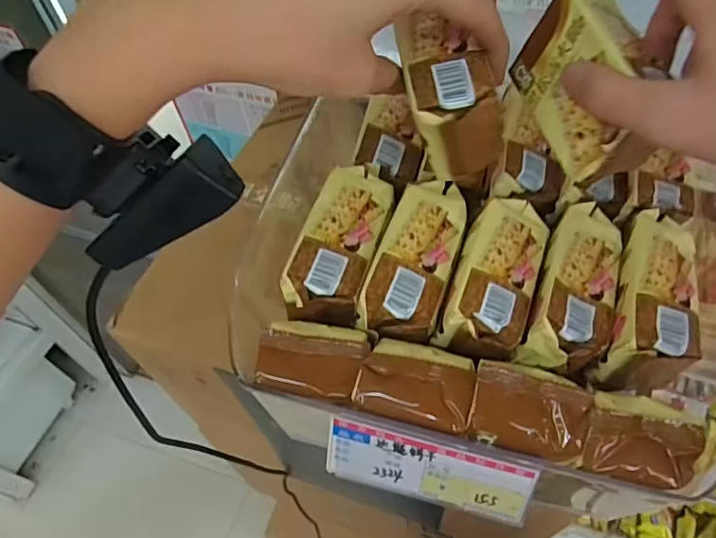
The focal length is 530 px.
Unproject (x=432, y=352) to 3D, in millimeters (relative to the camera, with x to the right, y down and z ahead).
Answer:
(40, 45, 279)

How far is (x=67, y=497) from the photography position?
169.8 cm

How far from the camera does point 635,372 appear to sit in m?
0.274

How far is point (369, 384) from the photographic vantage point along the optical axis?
268 millimetres

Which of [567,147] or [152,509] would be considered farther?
[152,509]

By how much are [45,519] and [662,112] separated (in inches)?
75.66

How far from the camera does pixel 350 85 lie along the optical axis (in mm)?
233

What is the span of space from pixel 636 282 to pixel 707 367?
52.0 centimetres

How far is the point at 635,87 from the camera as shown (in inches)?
8.62

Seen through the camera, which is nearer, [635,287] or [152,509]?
[635,287]

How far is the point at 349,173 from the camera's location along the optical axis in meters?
0.334

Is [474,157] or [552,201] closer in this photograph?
[474,157]

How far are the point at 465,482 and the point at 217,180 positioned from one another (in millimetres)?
187

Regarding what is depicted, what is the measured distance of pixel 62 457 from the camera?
1704 mm

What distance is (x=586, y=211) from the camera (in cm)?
31.6

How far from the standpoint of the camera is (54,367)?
1.615 m

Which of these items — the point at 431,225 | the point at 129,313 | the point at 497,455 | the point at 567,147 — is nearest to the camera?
the point at 497,455

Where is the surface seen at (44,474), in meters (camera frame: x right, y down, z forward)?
(-0.928, 0.616, 1.658)

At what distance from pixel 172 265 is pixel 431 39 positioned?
299 mm

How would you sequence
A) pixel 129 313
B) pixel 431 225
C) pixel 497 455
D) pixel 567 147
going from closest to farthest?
pixel 497 455, pixel 567 147, pixel 431 225, pixel 129 313

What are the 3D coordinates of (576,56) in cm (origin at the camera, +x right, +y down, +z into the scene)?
(11.1, -10.7, 26.7)

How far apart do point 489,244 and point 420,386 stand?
0.089m

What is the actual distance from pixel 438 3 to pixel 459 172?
89 millimetres
